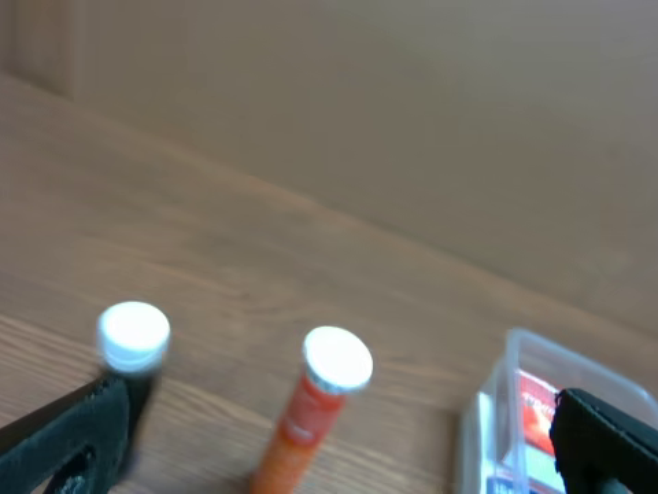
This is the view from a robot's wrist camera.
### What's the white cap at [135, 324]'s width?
3.2 centimeters

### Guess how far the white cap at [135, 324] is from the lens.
21.7 centimeters

